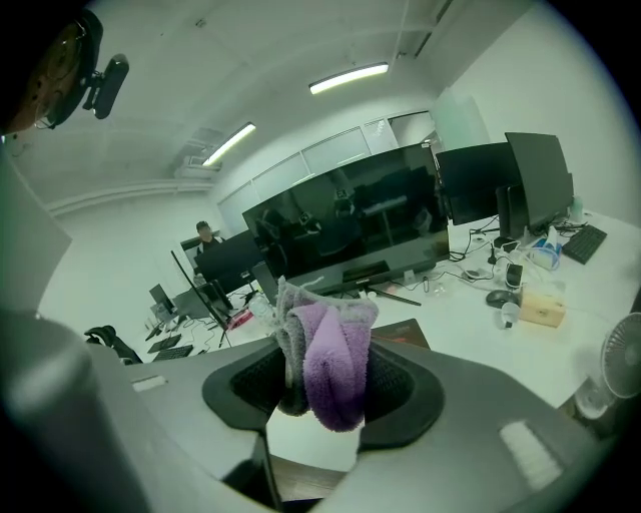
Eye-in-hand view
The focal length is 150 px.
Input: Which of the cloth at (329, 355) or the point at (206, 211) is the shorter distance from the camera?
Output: the cloth at (329, 355)
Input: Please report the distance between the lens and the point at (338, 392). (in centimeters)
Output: roughly 6.9 cm
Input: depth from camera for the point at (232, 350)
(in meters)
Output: roughly 0.071 m
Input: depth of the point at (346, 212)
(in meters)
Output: roughly 0.429 m
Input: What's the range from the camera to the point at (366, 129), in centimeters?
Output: roughly 227.0 cm
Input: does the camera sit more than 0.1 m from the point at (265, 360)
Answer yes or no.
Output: no
